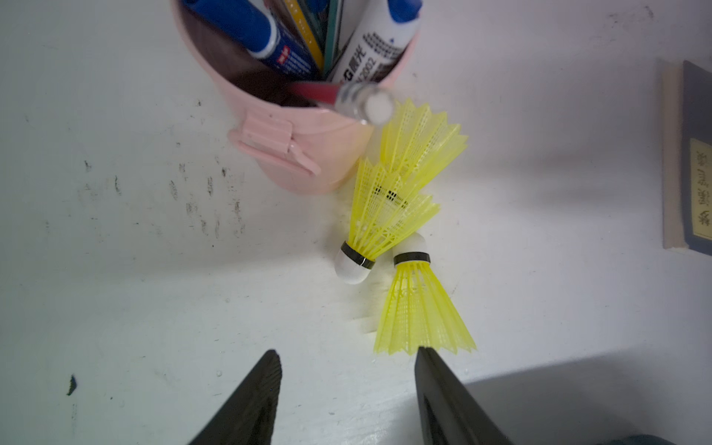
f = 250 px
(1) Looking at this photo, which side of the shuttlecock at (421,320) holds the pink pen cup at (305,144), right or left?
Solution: left
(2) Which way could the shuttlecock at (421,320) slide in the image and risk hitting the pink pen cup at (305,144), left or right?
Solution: left
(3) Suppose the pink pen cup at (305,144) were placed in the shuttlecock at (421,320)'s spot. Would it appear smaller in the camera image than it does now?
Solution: yes
